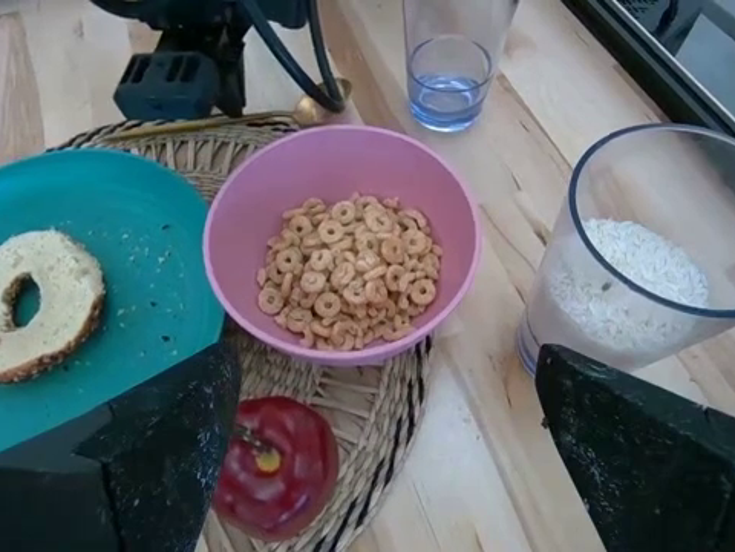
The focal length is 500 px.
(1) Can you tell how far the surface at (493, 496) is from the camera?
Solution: Maybe 28.2cm.
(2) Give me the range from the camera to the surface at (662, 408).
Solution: 7.5cm or so.
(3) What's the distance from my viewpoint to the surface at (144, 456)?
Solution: It's roughly 6.4cm from the lens.
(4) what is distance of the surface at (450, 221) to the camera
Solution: Roughly 31.2cm from the viewpoint.
